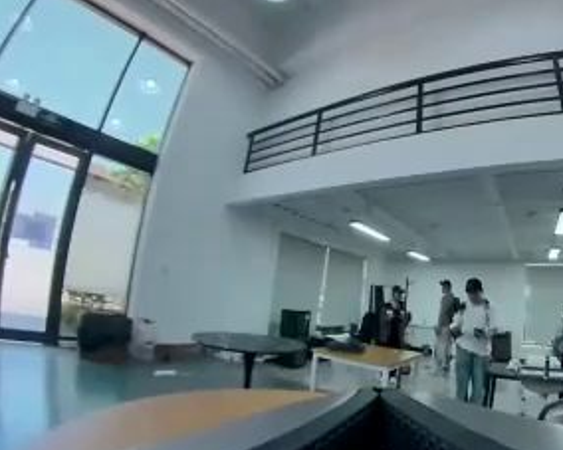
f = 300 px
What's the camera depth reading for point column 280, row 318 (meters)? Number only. 5.16
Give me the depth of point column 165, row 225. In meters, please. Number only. 4.13
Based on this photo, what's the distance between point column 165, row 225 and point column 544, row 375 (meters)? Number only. 4.45
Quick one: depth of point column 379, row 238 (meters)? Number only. 5.42
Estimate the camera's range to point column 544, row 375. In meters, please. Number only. 1.42
